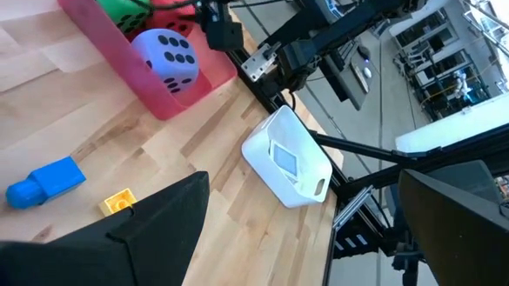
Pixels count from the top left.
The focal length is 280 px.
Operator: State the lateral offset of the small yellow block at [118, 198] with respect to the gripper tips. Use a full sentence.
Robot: The side offset from the fingertips to the small yellow block at [118, 198] works out to 8.2 inches left.
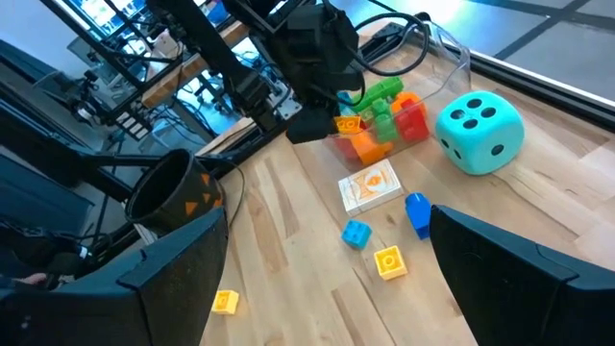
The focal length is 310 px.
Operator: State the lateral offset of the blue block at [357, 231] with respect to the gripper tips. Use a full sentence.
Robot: The side offset from the fingertips to the blue block at [357, 231] works out to 2.5 inches right.
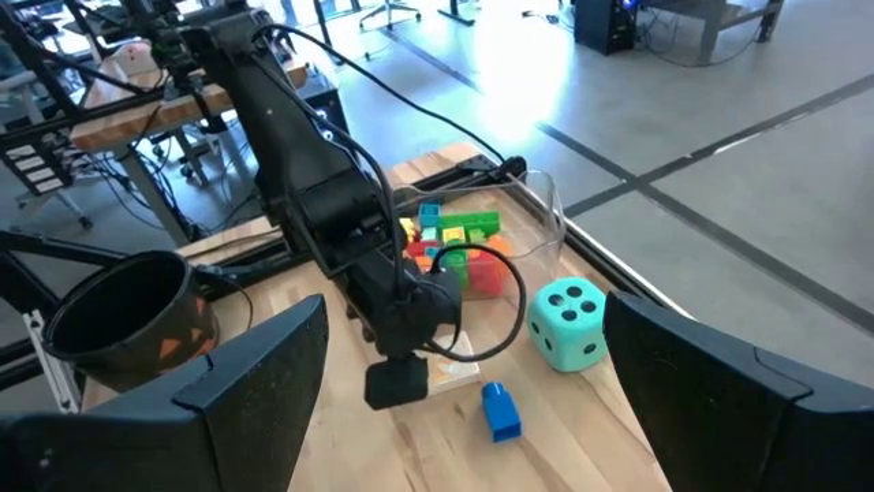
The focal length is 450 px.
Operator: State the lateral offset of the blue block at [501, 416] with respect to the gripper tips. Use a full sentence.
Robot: The side offset from the fingertips to the blue block at [501, 416] works out to 2.4 inches right.
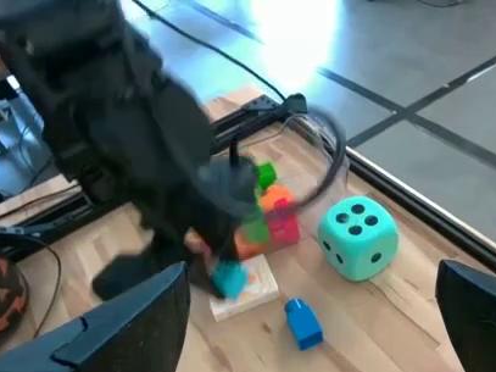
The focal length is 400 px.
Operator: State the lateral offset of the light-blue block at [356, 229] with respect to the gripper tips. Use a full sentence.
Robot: The side offset from the fingertips to the light-blue block at [356, 229] works out to 3.1 inches right.
